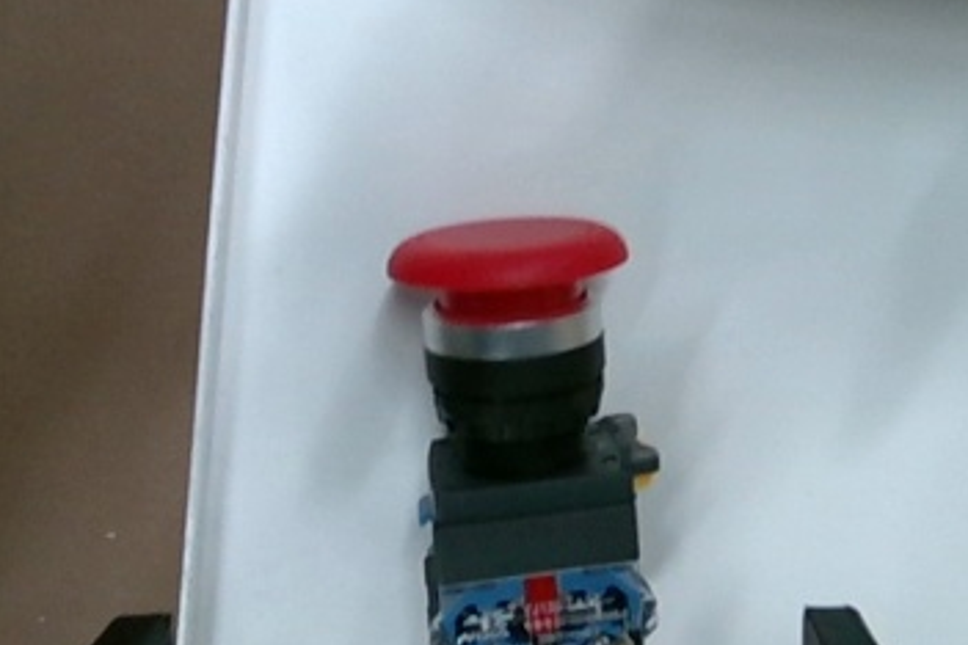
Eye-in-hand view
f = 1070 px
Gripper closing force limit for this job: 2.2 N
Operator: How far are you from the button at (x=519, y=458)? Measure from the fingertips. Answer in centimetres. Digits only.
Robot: 3.5
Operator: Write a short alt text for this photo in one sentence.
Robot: A red mushroom-shaped push button with a dark body rests on a white surface, seen from above a gripper.
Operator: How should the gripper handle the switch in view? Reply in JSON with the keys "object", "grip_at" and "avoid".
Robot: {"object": "push-button switch", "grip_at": "the sides of the dark body", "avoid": "pressing the cap or squeezing the exposed terminals"}
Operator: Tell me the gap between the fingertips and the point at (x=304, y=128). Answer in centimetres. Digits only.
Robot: 9.4
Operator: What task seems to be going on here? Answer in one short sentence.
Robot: A gripper seems to be approaching a push-button switch, perhaps to pick it up or press it.
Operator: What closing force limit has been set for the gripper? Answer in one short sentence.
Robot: The gripper's closing force limit is 2.2 N.
